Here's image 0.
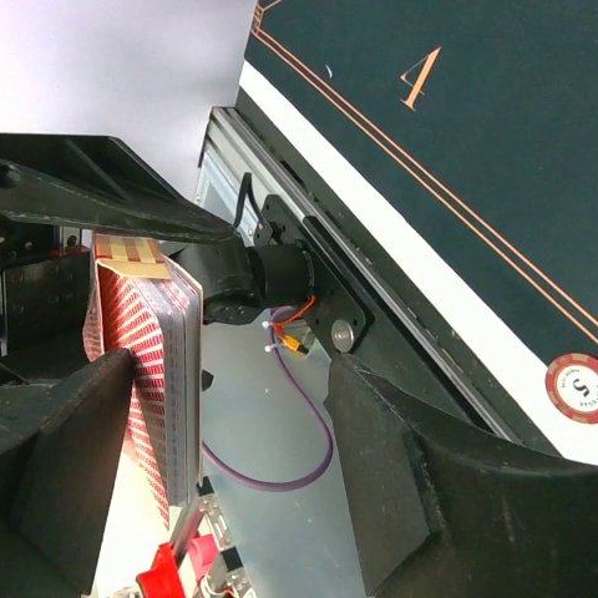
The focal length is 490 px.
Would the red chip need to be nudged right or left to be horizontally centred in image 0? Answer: left
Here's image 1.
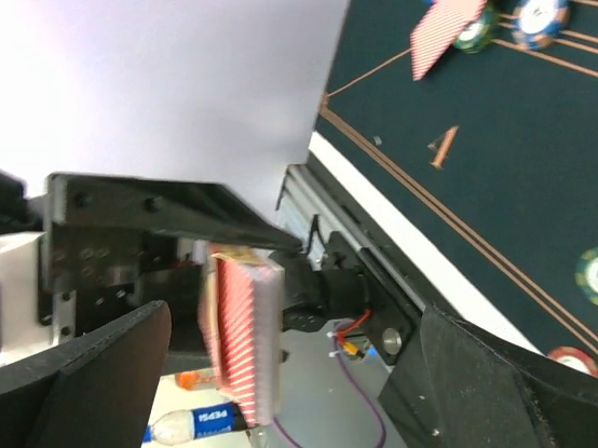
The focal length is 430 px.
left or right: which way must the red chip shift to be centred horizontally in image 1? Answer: left
